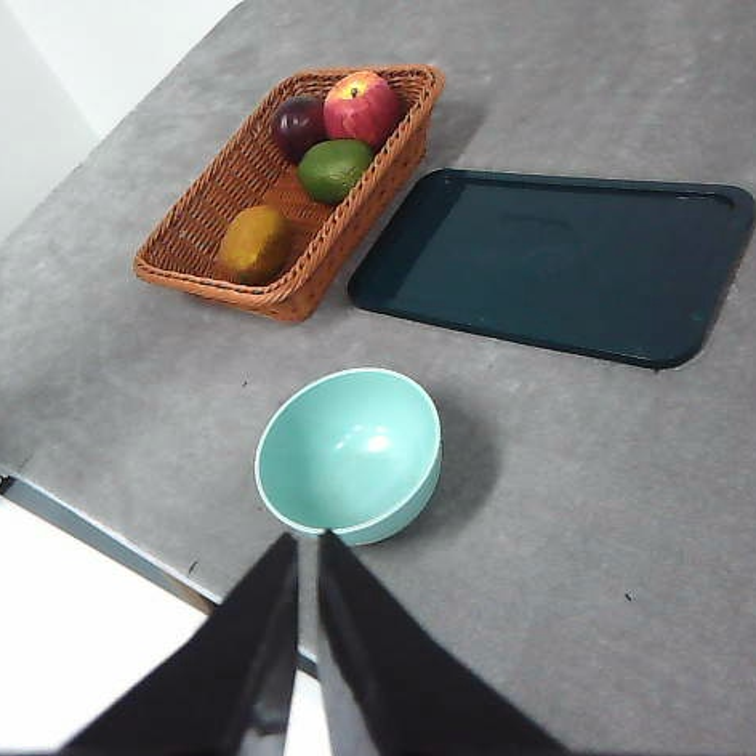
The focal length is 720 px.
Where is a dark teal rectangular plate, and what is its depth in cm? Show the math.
Location: (603, 268)
Edge pixels: (365, 257), (731, 279)
Size in the image = √((731 − 365)² + (279 − 257)²) = 367 px
Actual size ≈ 26.9 cm
Distance = focal length × actual size ÷ size in the image = 720 × 26.9 ÷ 367 = 52.8 cm
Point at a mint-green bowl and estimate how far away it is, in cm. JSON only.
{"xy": [349, 452], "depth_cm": 49.8}
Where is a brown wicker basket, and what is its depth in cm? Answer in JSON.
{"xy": [250, 172], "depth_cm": 71.0}
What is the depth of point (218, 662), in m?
0.081
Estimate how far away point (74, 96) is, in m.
1.584
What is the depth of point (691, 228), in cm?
50.5
